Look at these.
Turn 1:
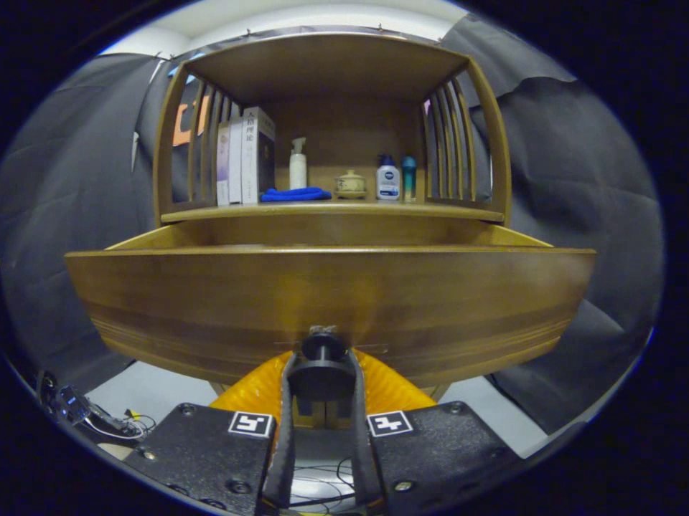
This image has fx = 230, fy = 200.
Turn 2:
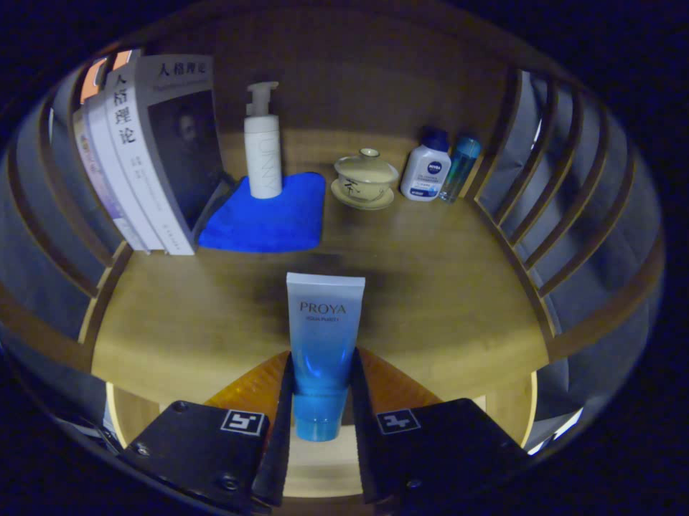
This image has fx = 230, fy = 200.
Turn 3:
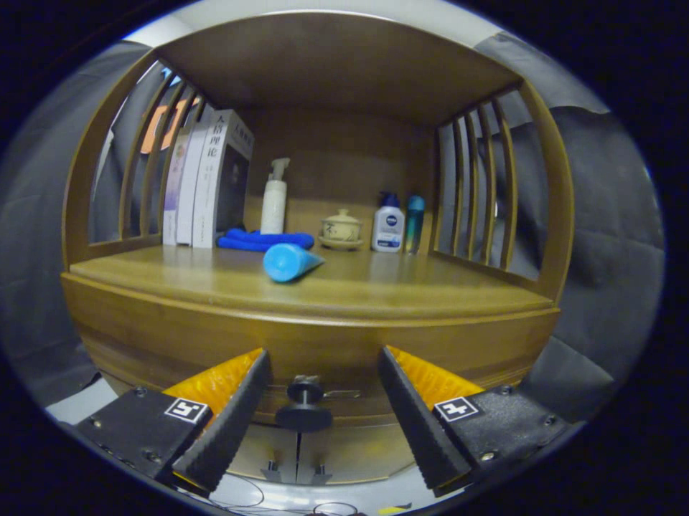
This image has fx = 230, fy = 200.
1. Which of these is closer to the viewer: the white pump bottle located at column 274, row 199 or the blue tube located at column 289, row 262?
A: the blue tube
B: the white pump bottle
A
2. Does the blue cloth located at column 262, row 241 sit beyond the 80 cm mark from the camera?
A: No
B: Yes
A
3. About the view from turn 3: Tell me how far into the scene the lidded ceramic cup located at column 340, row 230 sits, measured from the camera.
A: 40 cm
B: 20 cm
A
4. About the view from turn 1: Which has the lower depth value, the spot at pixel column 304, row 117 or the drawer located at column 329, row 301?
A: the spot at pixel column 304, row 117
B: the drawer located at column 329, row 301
B
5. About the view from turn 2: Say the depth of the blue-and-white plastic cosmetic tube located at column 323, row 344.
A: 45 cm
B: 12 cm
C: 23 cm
B
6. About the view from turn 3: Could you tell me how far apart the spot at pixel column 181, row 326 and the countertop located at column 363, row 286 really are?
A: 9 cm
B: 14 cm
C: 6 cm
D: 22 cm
B
